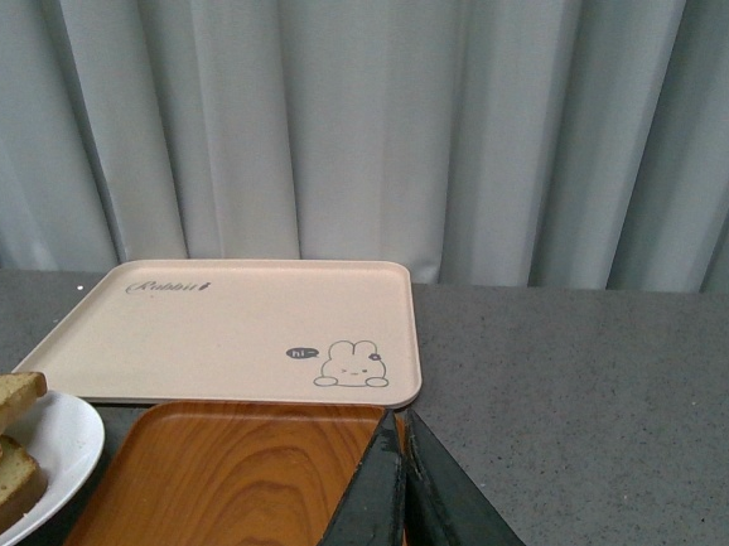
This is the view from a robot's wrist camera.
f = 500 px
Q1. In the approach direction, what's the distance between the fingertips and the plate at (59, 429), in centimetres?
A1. 20.6

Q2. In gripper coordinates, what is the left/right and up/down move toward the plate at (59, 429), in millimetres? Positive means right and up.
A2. (-226, -200)

